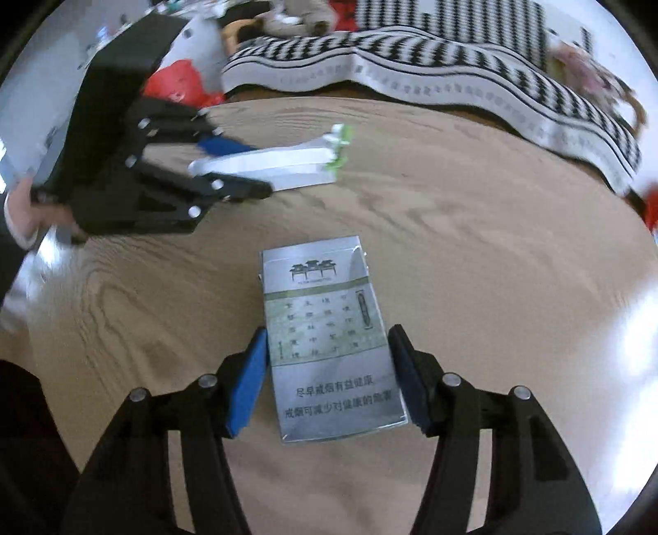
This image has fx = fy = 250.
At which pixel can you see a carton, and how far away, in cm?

(284, 163), 15.3 cm

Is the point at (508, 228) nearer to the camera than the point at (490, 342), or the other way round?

point at (490, 342)

